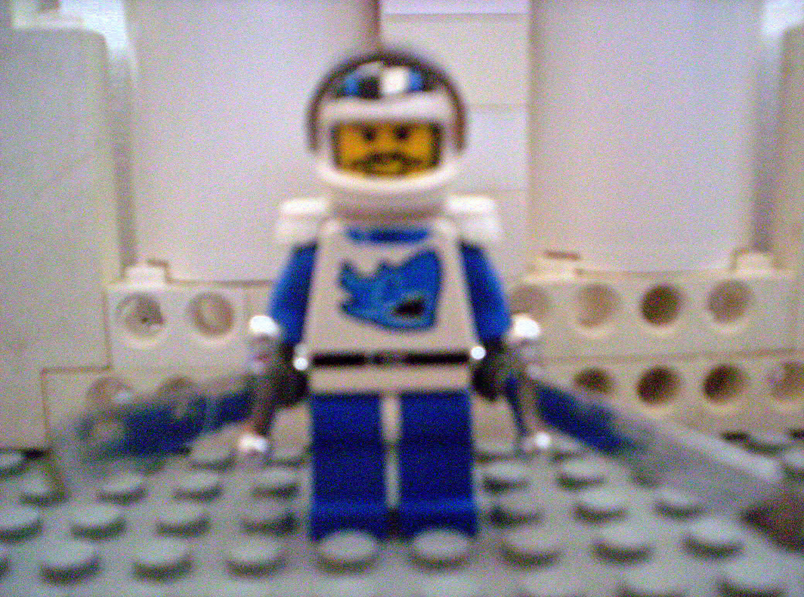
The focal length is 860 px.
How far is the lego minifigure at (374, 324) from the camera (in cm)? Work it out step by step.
Endpoints: (383, 51), (402, 534)
Actual span ≈ 4.5 cm
Apparent span = sqrt((402 - 383)^2 + (534 - 51)^2) = 483 px
Distance = focal length * actual span / apparent span = 860 * 4.5 / 483 = 8.0 cm
